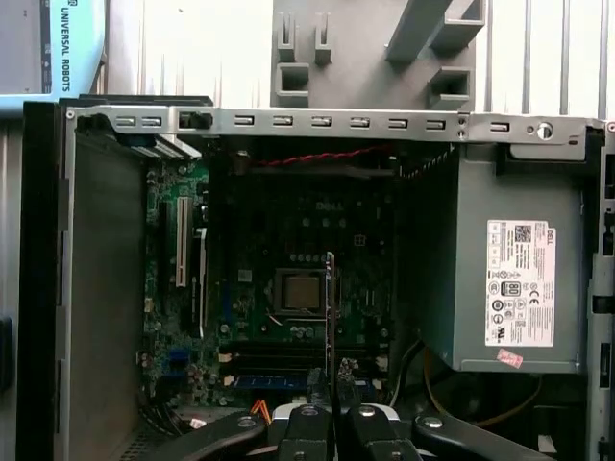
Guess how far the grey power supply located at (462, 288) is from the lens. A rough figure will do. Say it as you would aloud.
nine inches
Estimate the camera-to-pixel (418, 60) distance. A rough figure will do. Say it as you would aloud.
fifteen inches
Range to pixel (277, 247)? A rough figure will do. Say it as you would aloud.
fifteen inches
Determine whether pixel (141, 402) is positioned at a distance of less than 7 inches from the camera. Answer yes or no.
no
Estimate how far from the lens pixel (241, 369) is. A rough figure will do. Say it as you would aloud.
fourteen inches
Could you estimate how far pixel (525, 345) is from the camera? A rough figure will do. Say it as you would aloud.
nine inches
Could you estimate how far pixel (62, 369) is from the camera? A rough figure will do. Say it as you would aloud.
nine inches
